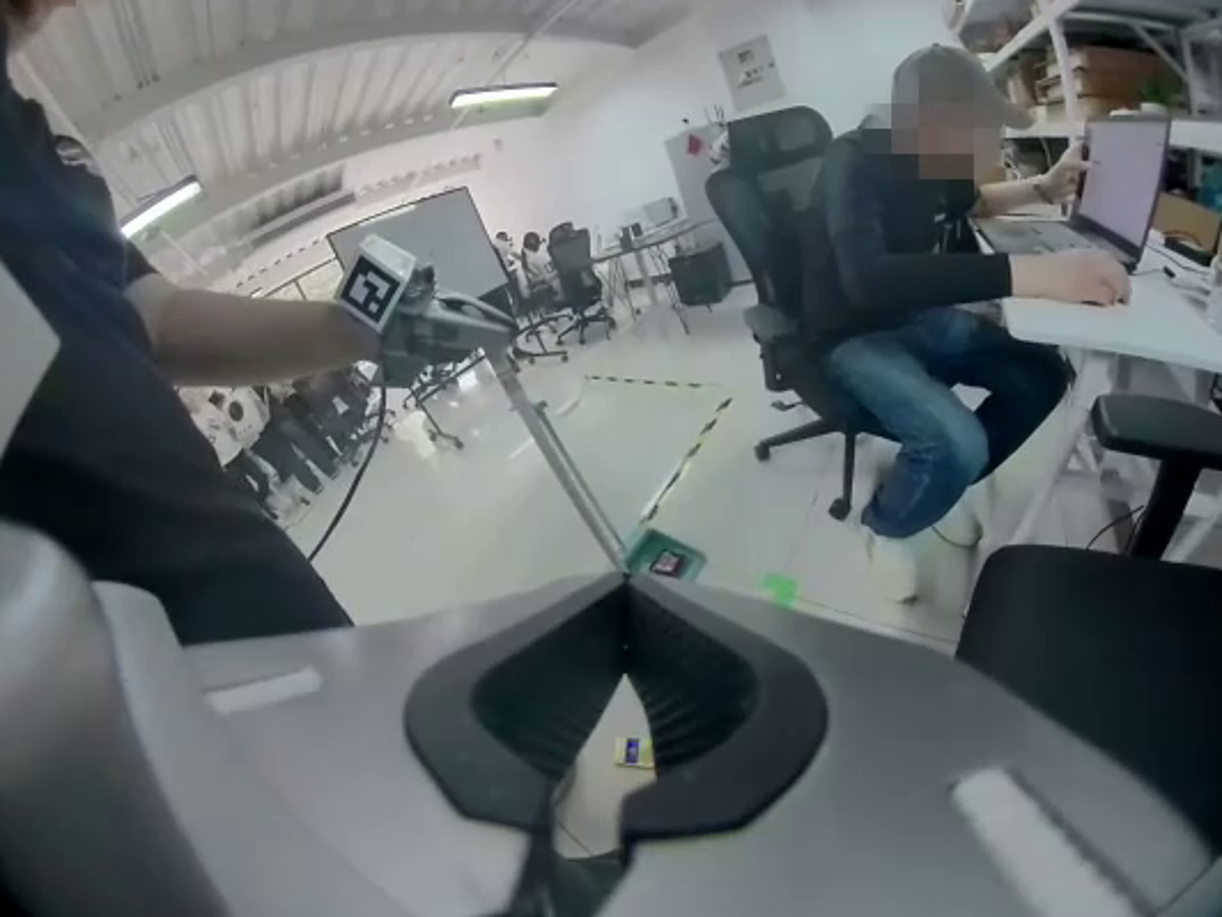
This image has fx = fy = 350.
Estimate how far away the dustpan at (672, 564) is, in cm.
112.8
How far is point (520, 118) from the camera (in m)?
3.570
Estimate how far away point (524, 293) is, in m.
3.755
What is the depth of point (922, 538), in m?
0.775
